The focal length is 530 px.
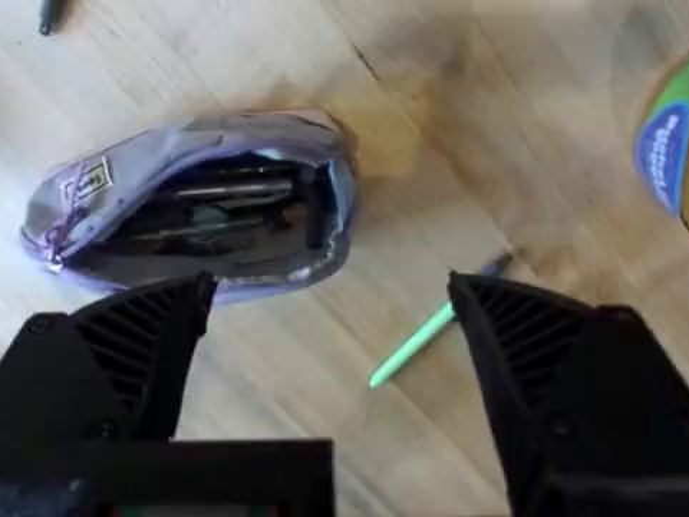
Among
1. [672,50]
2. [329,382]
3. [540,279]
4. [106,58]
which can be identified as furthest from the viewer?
[329,382]

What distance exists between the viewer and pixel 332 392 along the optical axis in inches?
16.86

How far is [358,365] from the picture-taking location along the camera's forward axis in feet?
1.37

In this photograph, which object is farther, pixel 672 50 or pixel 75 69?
pixel 75 69

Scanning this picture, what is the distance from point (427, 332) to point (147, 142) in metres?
0.23

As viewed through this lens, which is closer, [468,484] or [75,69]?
[75,69]

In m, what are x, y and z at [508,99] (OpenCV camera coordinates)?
(0.103, -0.100, 0.334)

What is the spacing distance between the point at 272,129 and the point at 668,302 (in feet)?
0.98

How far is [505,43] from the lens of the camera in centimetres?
32.2

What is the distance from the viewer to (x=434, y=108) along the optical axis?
339 millimetres

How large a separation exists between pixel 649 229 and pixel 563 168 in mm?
73

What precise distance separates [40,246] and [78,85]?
123 mm

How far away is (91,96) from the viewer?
354mm

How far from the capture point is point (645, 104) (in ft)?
1.08

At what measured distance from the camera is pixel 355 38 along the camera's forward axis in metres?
0.33

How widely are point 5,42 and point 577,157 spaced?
0.39 meters

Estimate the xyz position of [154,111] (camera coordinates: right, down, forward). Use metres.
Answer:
(-0.130, -0.101, 0.354)

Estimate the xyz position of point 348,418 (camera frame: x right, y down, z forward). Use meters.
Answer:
(0.003, 0.132, 0.436)

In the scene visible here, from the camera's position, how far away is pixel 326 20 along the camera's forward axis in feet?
1.06

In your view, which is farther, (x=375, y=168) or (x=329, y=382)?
(x=329, y=382)

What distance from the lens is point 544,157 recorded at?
345 millimetres

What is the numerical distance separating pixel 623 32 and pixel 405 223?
0.17m

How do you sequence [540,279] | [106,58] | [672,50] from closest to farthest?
1. [672,50]
2. [106,58]
3. [540,279]
